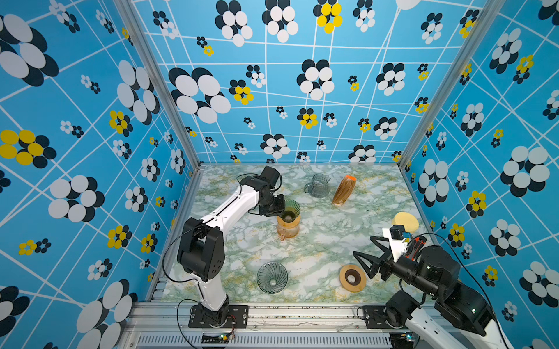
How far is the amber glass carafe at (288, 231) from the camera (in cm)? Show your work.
Edges: (277, 231), (299, 231)
Real span ≈ 9.8 cm
Span in the image = 299 − 277 = 22 px
Focal length ≈ 210 px
Distance from the camera = focal length × real span ÷ span in the image = 210 × 9.8 ÷ 22 = 93.5 cm
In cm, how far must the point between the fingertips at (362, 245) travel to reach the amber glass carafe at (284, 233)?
39.2
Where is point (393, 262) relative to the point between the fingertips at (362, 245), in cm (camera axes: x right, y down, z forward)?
4.8, 2.1, -8.8
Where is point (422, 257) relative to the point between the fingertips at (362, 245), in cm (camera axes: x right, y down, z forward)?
7.2, -2.1, -17.2
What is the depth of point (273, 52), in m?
0.823
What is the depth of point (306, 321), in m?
0.750
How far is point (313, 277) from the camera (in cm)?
84.5
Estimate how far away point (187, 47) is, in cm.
81.3
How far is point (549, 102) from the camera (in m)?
0.561
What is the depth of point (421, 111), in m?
1.005
